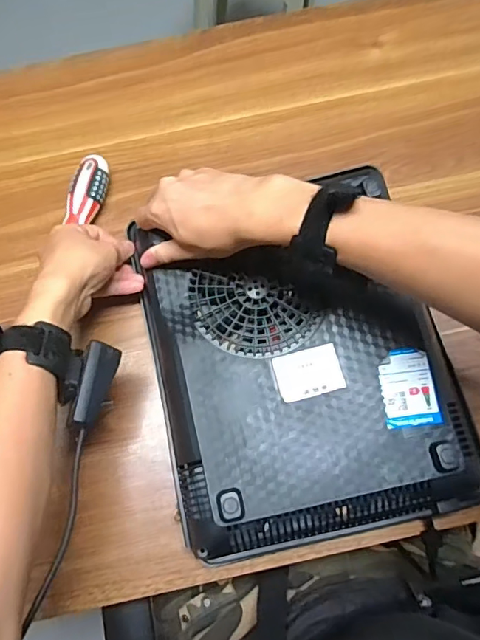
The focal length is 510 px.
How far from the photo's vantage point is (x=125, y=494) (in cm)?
46.8

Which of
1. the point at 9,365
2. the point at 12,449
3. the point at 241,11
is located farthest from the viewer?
the point at 241,11

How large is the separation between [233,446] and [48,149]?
0.39m

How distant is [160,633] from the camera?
60.3 cm

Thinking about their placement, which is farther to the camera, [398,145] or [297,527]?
[398,145]

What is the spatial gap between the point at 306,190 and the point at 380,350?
0.519 ft

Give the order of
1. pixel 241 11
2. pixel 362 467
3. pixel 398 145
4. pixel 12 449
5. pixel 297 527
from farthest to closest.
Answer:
1. pixel 241 11
2. pixel 398 145
3. pixel 297 527
4. pixel 362 467
5. pixel 12 449

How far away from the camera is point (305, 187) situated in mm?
379

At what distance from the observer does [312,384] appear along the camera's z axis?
1.443 ft

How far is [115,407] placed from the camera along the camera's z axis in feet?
1.60

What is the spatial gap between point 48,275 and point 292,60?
39.9cm

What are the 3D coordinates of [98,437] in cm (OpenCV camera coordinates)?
(-13.7, 11.4, 47.9)

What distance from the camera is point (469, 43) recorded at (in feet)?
2.03

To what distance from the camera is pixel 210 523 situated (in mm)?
407

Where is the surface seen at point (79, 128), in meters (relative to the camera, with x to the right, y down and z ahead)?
(-0.183, -0.215, 0.570)

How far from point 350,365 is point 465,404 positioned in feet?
0.43

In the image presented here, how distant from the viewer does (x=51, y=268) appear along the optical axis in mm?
400

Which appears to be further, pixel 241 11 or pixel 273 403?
pixel 241 11

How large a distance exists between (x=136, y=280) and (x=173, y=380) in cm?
10.6

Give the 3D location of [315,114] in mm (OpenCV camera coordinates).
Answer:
(84, -231, 581)

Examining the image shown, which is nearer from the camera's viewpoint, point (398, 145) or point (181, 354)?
point (181, 354)

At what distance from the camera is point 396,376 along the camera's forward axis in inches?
17.38

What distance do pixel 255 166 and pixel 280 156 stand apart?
1.23 inches
